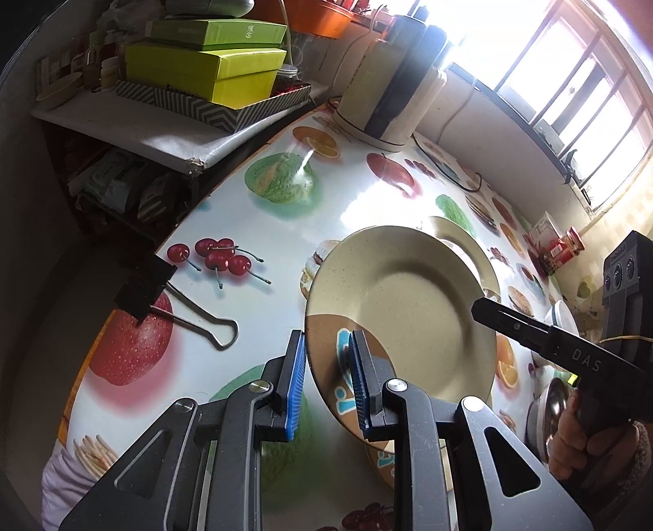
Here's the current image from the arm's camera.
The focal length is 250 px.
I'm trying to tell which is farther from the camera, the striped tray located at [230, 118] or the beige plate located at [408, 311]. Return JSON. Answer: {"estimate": "striped tray"}
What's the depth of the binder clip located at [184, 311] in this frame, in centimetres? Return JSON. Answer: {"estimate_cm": 15}
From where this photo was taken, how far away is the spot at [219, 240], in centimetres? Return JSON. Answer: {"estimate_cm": 19}
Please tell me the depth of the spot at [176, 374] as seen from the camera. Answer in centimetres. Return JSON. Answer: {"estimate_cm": 13}
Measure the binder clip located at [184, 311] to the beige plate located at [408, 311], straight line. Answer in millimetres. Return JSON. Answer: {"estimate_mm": 152}
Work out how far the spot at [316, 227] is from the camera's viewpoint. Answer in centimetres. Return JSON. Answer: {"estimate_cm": 23}
